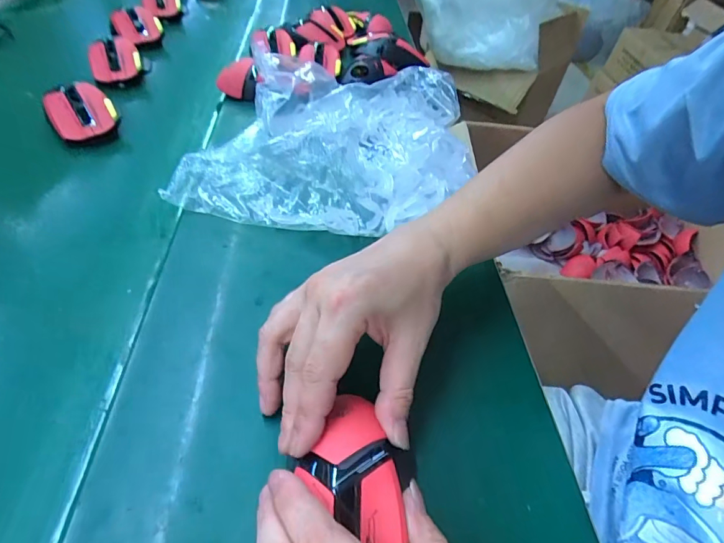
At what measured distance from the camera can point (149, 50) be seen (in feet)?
2.216

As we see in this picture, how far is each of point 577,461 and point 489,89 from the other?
4.823ft

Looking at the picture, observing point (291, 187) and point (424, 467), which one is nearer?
point (424, 467)

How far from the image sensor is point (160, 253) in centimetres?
36.9

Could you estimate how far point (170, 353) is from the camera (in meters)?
0.299

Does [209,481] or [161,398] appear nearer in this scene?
[209,481]

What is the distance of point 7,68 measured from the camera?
0.682 m

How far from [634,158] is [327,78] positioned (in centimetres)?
36.7

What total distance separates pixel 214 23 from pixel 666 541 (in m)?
1.021

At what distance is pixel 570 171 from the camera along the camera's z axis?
1.116ft

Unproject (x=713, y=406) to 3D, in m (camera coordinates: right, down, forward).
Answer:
(0.217, 0.083, 0.264)

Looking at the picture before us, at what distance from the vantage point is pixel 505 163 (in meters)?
0.343

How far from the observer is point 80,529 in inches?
8.81

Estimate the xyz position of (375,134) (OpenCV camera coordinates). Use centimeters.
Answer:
(1.7, -16.7, 51.9)

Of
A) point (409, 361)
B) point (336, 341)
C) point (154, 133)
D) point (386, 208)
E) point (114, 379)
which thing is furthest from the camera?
point (154, 133)

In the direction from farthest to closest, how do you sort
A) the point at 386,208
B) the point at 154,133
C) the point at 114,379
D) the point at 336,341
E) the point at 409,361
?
the point at 154,133 > the point at 386,208 > the point at 114,379 > the point at 409,361 > the point at 336,341

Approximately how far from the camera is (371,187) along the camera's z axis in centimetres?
45.2

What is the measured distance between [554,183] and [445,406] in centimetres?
19.4

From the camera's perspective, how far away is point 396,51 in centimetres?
62.4

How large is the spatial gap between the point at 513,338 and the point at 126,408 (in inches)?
10.99

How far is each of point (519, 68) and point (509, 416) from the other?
1.552 meters

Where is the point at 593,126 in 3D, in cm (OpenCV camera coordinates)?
(18.6, -11.7, 34.4)

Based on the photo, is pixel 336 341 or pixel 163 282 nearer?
pixel 336 341
